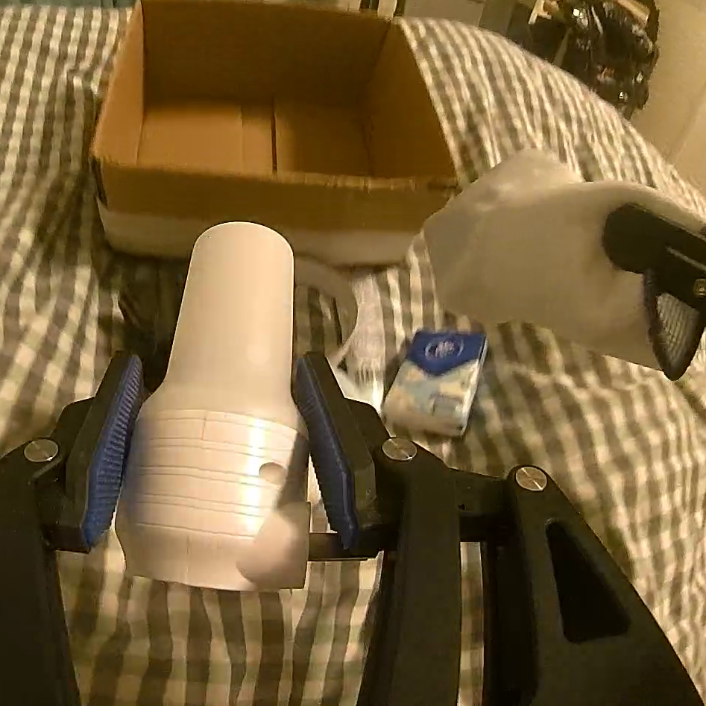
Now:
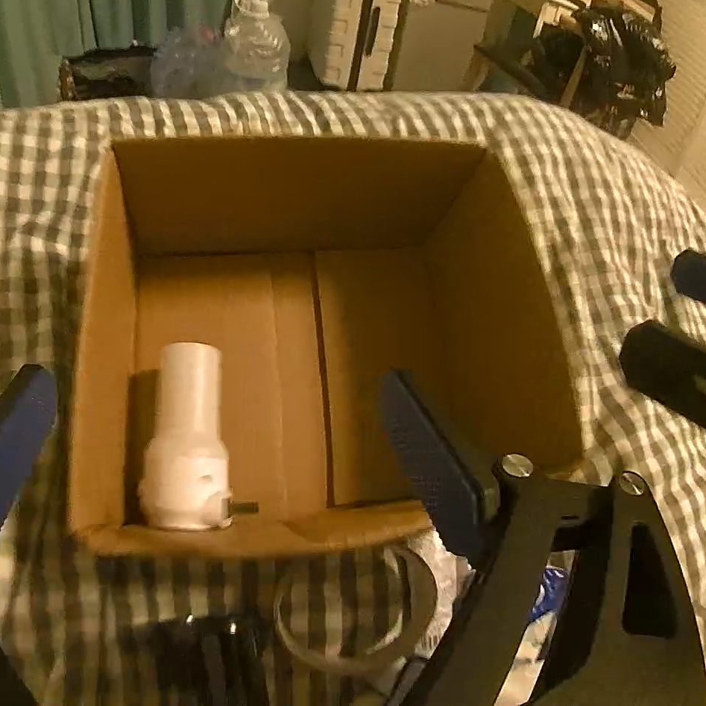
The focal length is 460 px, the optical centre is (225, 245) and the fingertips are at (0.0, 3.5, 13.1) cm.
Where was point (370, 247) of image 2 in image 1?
[318, 102]
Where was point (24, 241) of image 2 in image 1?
[69, 77]
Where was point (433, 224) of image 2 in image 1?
[364, 85]
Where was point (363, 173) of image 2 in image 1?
[310, 40]
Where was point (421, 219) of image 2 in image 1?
[354, 80]
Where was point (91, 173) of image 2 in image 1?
[118, 44]
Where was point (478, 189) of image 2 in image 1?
[390, 51]
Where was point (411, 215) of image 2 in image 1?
[345, 75]
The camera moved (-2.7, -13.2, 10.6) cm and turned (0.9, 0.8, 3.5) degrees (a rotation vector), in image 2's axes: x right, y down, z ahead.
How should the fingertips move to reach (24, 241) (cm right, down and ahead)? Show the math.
Match in image 1: (69, 77)
Lens distortion: too large to triangulate
Depth by eye ~ 26.5 cm
Right of the camera ~ -12.3 cm
Down from the camera ~ -0.2 cm
From the fingertips = (right, down, depth) - fingertips = (-12.3, -0.2, 26.5) - (0.0, 3.5, 13.1) = (-12.3, -3.7, 13.4) cm
Would closing now pinch that exact spot? no
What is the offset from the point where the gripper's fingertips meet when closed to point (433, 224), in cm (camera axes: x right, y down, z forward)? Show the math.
Match in image 1: (364, 85)
Lens distortion: too large to triangulate
Depth by eye ~ 28.5 cm
Right of the camera ~ 13.9 cm
Down from the camera ~ -1.4 cm
From the fingertips = (right, down, depth) - fingertips = (13.9, -1.4, 28.5) - (0.0, 3.5, 13.1) = (13.9, -4.9, 15.4) cm
Would closing now pinch that exact spot? no
